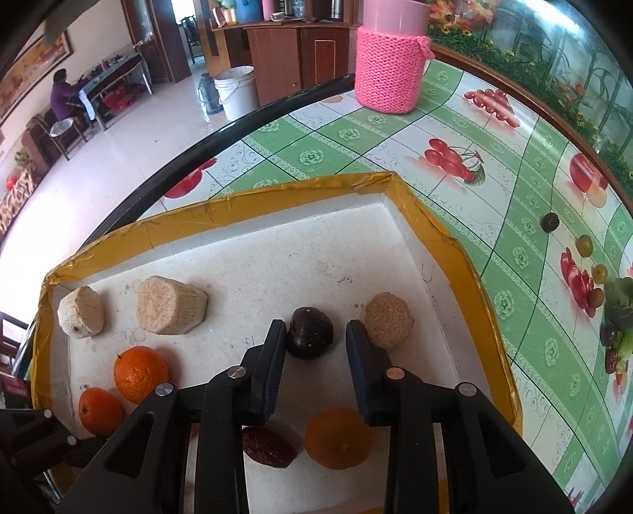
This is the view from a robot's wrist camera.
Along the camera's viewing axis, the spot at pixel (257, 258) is 14.9 centimetres out.
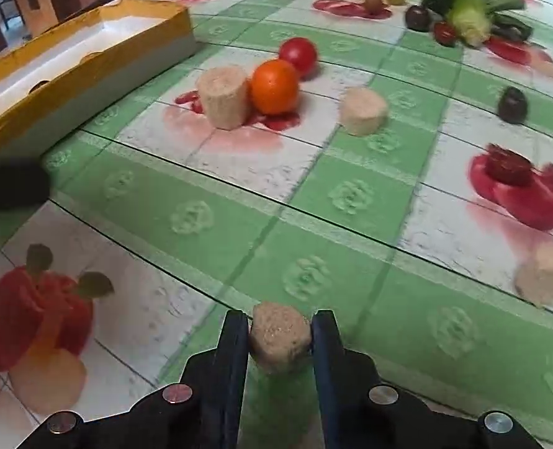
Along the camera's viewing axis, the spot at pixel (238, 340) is 10.2 centimetres out.
